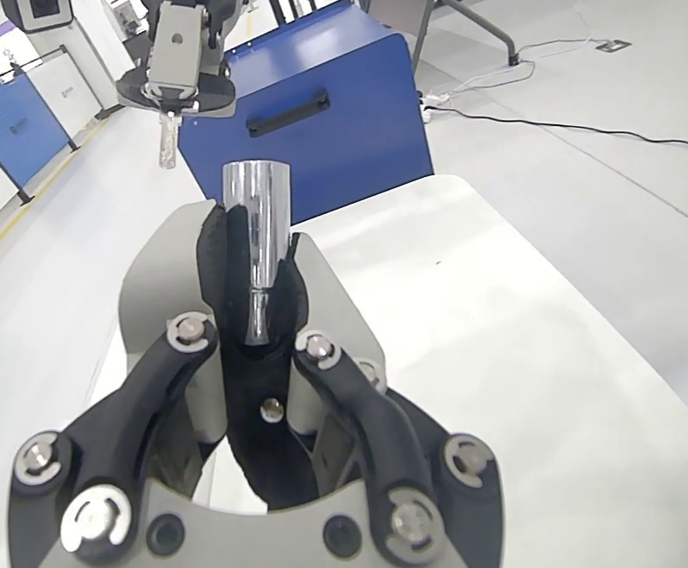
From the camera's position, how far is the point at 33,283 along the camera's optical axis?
2.181 m

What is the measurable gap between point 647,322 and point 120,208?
2762mm

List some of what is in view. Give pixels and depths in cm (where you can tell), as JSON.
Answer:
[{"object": "lock", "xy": [254, 194], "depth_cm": 11.0}, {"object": "key", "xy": [169, 141]}]

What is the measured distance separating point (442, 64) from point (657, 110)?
1.374 metres

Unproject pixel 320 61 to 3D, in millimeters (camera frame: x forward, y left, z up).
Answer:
(623, 33, 349)

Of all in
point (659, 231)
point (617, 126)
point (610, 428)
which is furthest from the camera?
point (617, 126)

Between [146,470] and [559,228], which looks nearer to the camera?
[146,470]

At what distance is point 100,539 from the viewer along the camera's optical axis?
54 millimetres

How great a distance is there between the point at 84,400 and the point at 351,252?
1302mm

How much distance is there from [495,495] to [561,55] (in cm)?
274.3

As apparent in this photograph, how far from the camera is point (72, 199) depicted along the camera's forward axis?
309.3 cm

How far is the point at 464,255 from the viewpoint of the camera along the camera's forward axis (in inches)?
21.17

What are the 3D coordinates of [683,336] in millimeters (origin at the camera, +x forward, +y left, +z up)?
(1056, -761, -115)

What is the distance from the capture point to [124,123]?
4.624 meters

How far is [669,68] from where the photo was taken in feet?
6.145

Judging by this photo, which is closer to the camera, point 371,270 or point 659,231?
point 371,270

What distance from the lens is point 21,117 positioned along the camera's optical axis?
3699mm

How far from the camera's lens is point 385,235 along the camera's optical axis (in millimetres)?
612
